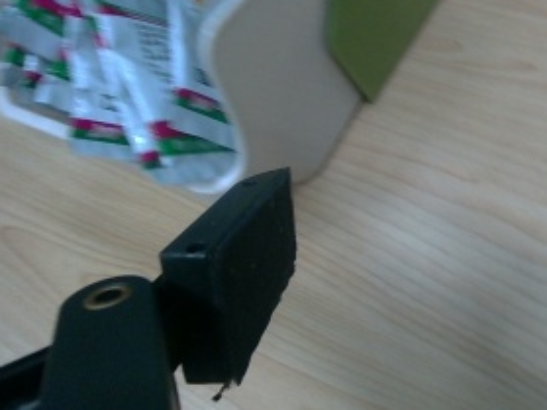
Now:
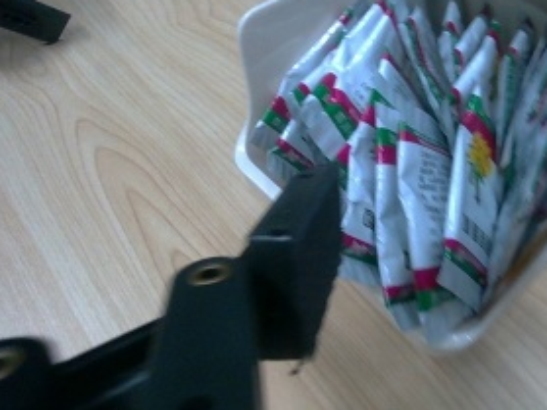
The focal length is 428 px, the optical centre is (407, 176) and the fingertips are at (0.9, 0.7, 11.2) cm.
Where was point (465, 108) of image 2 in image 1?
out of view
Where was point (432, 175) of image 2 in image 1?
[160, 46]
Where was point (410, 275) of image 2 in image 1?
[150, 133]
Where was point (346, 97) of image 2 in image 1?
out of view
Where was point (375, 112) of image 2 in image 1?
[79, 4]
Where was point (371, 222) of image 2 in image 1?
[111, 105]
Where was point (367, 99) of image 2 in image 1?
out of view
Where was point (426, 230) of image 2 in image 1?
[155, 90]
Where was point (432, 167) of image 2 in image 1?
[157, 38]
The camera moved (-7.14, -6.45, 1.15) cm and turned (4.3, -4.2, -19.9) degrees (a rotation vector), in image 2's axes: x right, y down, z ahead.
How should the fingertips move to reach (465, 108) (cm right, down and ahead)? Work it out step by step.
Same point in image 1: out of view, so can't triangulate
Depth ≈ 16.5 cm
Right of the camera = (x − centre x) × depth / focal length = (465 − 407) × 16.5 / 428 = 2.2 cm
Down from the camera = (y − centre y) × depth / focal length = (108 − 176) × 16.5 / 428 = -2.6 cm
Offset = (right, down, depth) − fingertips = (2.2, -2.6, 16.5) − (0.9, 0.7, 11.2) = (1.3, -3.3, 5.3) cm
Would closing now pinch that exact spot? no
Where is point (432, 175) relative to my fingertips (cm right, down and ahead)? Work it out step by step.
Same point in image 1: (160, 46)
Lens distortion: small
Corrected for the turn = (160, 46) rotated by (-4.3, 4.2, 19.9) degrees = (255, 17)
Shift in x = 255 − 432 = -177 px
Pixels from centre = 255 − 407 = -152 px
Depth = (focal length × move right − pixels from centre × move ahead) / shift = (428 × (-7.14) − (-152) × 1.15) / (-177) = (-3055.92 − (-174.8)) / (-177) = -2881.12 / (-177) = 16.3 cm
Right of the camera = (x − centre x) × depth / focal length = (432 − 407) × 16.3 / 428 = 1.0 cm
Down from the camera = (y − centre y) × depth / focal length = (175 − 176) × 16.3 / 428 = 0.0 cm
Offset = (right, down, depth) − fingertips = (1.0, 0.0, 16.3) − (0.9, 0.7, 11.2) = (0.1, -0.7, 5.1) cm
Would closing now pinch that exact spot? no
